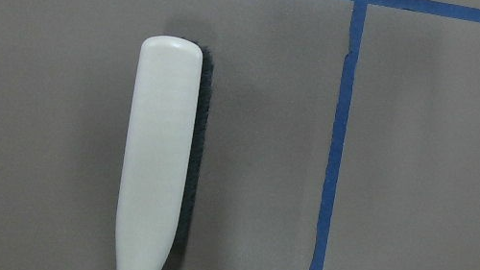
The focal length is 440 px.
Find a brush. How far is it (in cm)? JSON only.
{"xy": [167, 121], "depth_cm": 29.6}
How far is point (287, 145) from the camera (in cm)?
33.3
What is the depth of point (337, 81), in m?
0.332
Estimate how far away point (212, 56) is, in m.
0.329
